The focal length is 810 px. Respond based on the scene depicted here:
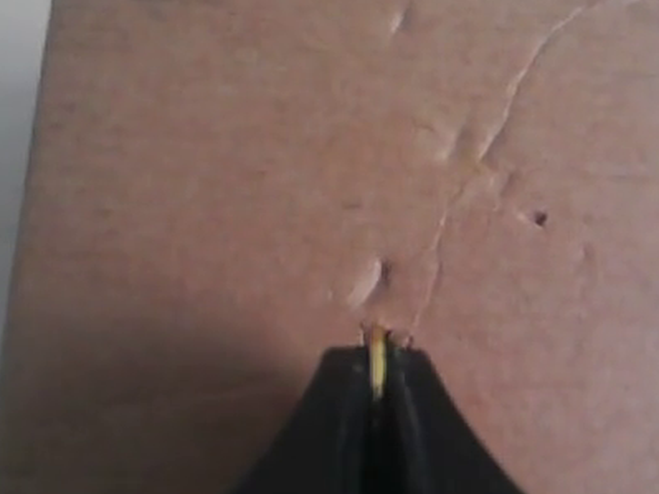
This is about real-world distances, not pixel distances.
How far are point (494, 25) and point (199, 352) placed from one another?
0.088 meters

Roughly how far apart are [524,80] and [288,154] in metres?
0.051

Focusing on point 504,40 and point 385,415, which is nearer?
point 385,415

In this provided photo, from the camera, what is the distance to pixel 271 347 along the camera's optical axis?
146 mm

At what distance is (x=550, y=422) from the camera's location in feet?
0.487

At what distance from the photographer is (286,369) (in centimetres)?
14.6

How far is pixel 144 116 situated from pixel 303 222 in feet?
0.116

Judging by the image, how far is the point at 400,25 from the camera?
0.162m

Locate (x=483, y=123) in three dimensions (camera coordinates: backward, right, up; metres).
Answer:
(-0.159, 0.031, 0.025)

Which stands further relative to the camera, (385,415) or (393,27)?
(393,27)

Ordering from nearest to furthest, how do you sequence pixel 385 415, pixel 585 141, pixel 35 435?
pixel 385 415 < pixel 35 435 < pixel 585 141

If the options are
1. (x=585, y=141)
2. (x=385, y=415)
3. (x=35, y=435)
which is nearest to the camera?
(x=385, y=415)

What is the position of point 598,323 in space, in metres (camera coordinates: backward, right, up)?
(-0.153, 0.051, -0.014)

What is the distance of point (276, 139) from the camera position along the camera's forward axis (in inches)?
6.06

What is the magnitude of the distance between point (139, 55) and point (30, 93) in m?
0.122

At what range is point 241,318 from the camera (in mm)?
147

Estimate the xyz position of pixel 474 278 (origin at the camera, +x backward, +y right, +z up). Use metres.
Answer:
(-0.153, 0.027, -0.006)

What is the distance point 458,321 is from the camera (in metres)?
0.151

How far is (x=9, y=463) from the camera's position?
13.8cm

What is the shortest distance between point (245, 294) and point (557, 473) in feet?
0.210

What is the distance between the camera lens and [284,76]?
0.515 feet

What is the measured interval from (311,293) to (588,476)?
5.9cm
